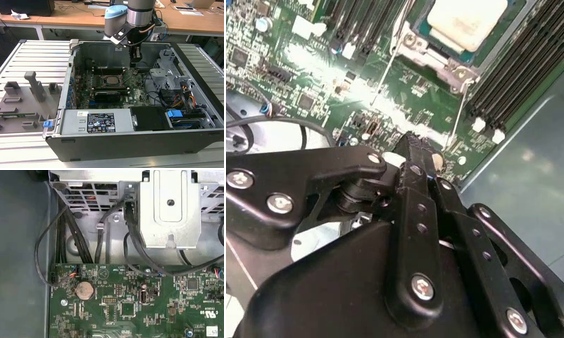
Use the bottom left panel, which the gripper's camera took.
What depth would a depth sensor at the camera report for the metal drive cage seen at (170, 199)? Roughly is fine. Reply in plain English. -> Depth: 17 centimetres.
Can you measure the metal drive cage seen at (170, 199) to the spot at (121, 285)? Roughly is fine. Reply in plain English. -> Looks like 11 centimetres.
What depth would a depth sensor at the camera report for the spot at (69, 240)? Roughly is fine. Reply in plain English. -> 27 centimetres, roughly.
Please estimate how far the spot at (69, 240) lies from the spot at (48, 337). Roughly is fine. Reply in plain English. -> roughly 12 centimetres
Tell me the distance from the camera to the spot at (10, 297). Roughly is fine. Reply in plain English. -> The camera is 16 centimetres from the spot at (10, 297).
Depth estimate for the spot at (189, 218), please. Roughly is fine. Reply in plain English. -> The camera is 17 centimetres from the spot at (189, 218).
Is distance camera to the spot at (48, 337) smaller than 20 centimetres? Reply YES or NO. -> NO.
